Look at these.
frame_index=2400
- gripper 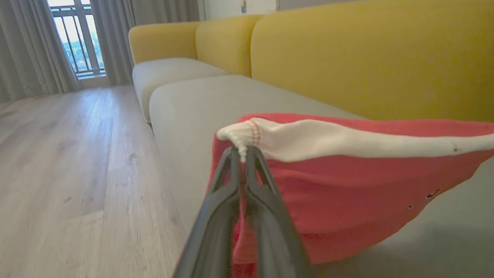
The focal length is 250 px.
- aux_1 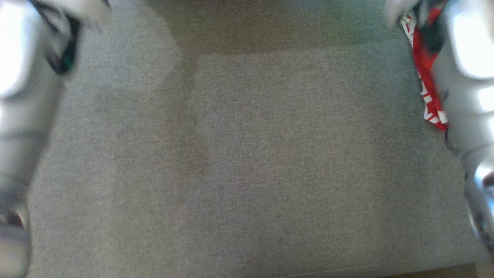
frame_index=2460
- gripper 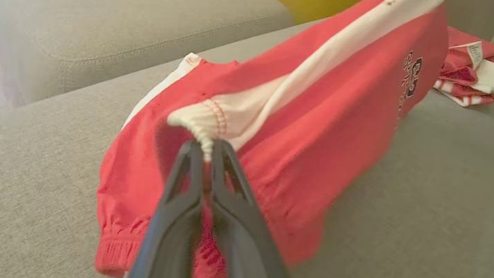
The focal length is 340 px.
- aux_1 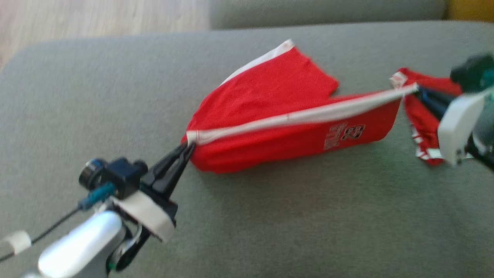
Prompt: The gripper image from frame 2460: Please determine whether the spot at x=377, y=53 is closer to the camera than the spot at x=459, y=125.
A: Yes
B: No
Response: A

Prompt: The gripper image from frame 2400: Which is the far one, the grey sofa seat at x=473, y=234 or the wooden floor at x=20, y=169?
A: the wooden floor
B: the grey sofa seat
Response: A

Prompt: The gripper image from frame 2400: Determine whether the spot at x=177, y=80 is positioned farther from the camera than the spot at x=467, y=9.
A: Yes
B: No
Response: A

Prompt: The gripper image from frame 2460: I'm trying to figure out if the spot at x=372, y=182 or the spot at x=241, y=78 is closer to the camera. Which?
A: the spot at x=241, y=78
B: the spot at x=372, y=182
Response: A

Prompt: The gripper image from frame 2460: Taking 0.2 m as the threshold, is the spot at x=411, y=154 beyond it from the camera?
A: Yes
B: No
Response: A

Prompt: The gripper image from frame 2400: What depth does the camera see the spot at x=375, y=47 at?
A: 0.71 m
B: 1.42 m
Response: A

